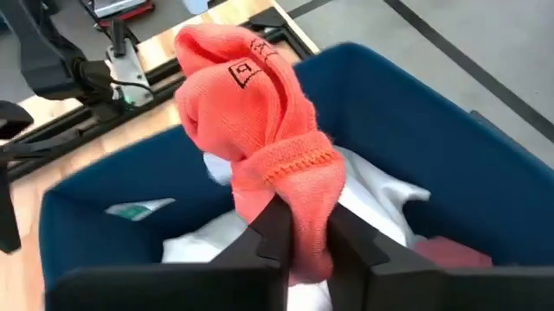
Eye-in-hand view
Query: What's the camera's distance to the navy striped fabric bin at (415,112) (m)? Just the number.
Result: 0.204
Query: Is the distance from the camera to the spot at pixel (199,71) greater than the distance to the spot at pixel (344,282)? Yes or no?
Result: Yes.
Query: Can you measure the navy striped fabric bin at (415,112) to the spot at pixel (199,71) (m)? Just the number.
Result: 0.165
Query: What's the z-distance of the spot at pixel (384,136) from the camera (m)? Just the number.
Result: 0.247
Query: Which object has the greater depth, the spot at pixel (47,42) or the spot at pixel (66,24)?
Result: spot at pixel (66,24)
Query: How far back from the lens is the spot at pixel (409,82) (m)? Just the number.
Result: 0.190
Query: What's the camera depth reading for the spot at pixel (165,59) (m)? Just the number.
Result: 0.583
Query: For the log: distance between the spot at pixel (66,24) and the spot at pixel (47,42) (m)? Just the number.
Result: 1.931
